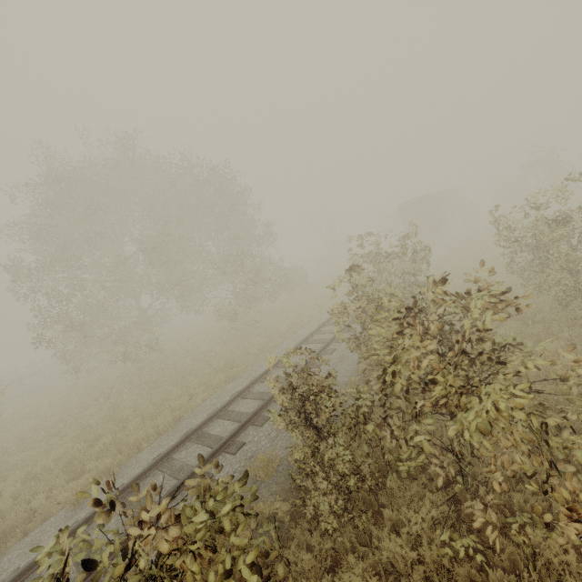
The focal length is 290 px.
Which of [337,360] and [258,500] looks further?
[337,360]

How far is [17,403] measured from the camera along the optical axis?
70.2 ft

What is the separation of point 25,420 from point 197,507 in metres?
20.7

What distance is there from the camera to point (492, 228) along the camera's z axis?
95.3 ft

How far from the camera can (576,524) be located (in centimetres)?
355

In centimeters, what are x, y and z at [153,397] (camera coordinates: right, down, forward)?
(-664, 515, 1402)

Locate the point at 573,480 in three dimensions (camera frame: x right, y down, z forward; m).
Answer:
(3.56, 2.39, 3.66)

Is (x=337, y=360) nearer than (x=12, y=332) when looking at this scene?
Yes

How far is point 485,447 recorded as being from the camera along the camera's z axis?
5.91m

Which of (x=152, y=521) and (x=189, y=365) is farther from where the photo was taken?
(x=189, y=365)

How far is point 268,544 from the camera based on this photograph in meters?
3.31

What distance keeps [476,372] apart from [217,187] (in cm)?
1853

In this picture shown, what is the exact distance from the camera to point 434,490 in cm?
527

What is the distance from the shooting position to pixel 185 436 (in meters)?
8.27

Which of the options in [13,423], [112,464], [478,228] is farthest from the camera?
[478,228]

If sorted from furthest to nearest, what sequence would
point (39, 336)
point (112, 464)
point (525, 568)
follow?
point (39, 336) > point (112, 464) > point (525, 568)

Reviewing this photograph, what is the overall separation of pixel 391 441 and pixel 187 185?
18.9 m

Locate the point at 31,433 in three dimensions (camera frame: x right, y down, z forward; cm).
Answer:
(-1209, 663, 1355)

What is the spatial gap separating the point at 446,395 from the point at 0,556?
1026 centimetres

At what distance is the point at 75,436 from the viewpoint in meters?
11.3

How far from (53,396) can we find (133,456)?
15863mm
